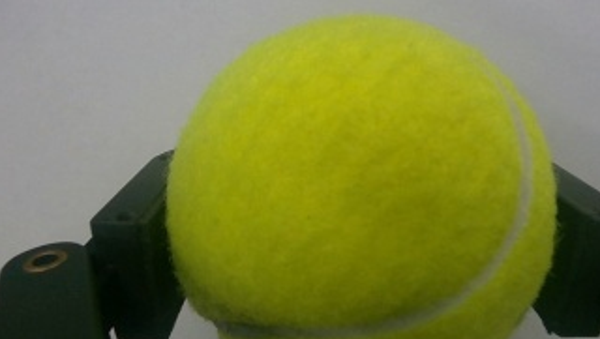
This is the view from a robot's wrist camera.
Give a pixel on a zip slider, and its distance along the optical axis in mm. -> I can't tell, because I don't see any zip slider.
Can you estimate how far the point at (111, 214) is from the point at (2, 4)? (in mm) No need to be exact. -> Estimated: 225 mm.
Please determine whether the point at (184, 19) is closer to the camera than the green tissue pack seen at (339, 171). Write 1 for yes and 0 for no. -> I don't see the green tissue pack anywhere in the frame.
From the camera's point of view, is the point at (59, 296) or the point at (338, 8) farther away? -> The point at (338, 8) is more distant.
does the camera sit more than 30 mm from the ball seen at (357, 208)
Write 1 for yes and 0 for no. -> 1
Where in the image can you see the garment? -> The camera can't see the garment from here.
